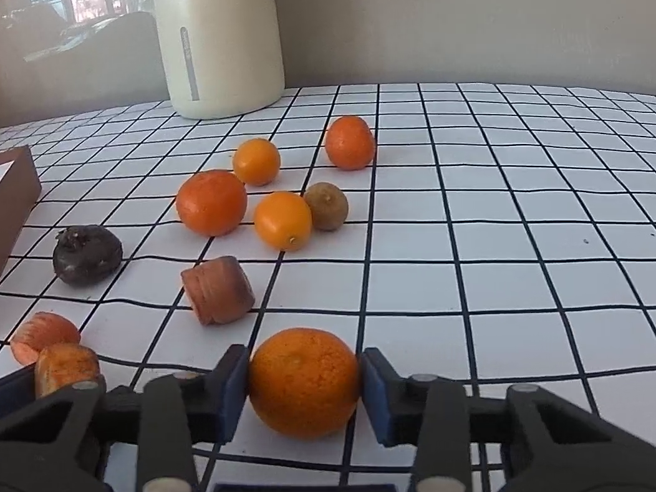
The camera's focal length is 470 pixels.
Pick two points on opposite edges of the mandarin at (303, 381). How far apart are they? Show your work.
Physical size ≈ 3.4 cm
Edges: (303, 327), (303, 439)
Apparent size = 439 - 327 = 112 px
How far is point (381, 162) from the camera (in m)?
0.337
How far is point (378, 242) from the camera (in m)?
0.252
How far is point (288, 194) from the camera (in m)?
0.247
